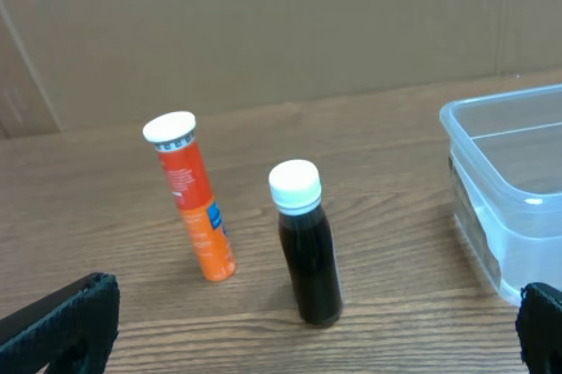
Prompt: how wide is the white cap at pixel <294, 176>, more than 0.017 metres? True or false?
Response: true

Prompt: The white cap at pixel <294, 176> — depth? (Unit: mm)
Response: 245 millimetres

